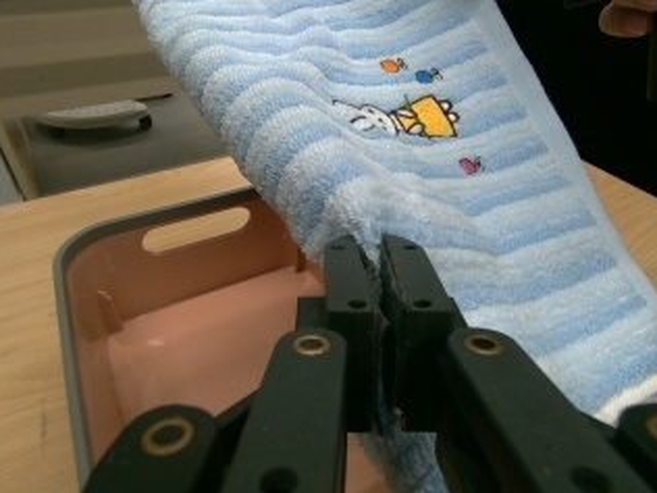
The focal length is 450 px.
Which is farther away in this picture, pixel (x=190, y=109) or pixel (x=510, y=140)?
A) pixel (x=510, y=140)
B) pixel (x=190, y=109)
B
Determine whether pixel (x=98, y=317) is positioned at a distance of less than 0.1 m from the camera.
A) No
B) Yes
A
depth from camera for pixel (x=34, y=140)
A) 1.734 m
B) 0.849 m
A
